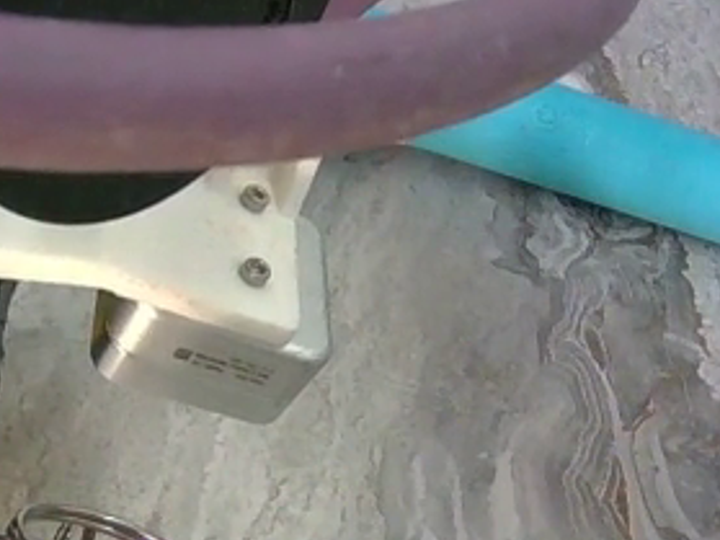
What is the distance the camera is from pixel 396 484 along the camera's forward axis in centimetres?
27.4

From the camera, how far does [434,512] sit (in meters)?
0.271

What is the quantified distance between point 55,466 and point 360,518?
3.24 inches

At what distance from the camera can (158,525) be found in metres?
0.254

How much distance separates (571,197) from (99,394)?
178 millimetres

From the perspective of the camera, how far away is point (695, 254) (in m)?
0.350

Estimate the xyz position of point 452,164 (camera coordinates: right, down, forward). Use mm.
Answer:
(32, -37, 361)

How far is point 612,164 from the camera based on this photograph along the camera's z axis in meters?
0.335

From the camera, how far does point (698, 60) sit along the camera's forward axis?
42.3 cm

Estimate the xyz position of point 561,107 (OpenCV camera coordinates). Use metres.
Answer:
(0.064, -0.052, 0.336)

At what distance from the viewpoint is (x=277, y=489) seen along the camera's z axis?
0.875 ft

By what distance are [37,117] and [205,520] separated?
220 millimetres

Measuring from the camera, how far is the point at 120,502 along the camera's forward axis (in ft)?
0.842

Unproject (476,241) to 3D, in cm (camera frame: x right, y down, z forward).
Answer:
(3.8, -0.9, 33.8)

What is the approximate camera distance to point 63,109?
0.171 feet
